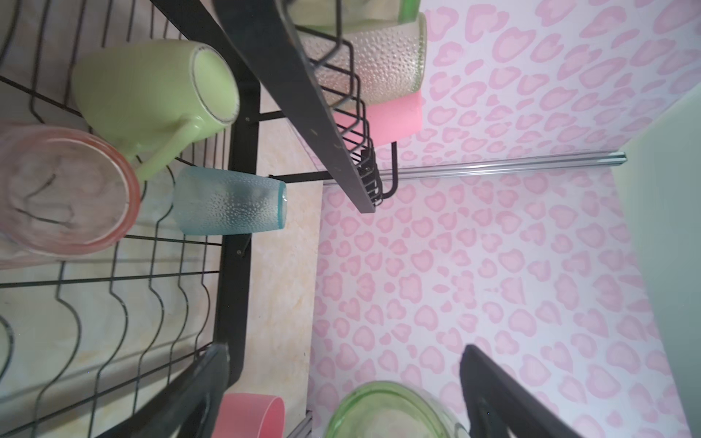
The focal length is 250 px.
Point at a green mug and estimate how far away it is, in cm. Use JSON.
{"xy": [154, 92], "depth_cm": 18.6}
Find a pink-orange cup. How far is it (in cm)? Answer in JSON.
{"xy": [252, 414], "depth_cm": 31.5}
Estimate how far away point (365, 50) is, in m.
0.179
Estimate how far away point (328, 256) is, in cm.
89.7
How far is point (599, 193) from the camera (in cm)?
75.5
